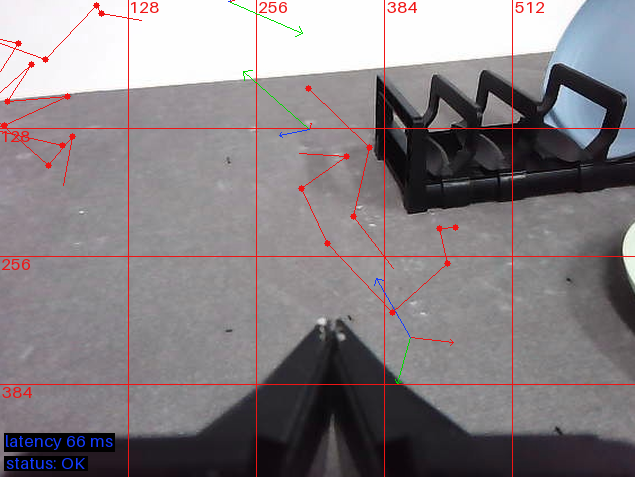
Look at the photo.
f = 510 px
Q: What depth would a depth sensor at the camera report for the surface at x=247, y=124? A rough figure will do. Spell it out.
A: Fifty-eight centimetres
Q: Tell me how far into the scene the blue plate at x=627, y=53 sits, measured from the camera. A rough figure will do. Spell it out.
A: Forty-five centimetres
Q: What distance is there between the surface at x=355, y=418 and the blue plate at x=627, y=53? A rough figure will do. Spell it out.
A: Forty-nine centimetres
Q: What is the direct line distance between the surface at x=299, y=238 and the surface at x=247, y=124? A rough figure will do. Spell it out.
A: Twenty-four centimetres
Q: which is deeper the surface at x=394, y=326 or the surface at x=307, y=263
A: The surface at x=307, y=263
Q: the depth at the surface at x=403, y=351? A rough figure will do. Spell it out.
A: Twenty-eight centimetres
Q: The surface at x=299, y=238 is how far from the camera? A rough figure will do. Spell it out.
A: Thirty-eight centimetres
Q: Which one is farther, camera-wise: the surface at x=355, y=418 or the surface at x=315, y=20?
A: The surface at x=315, y=20
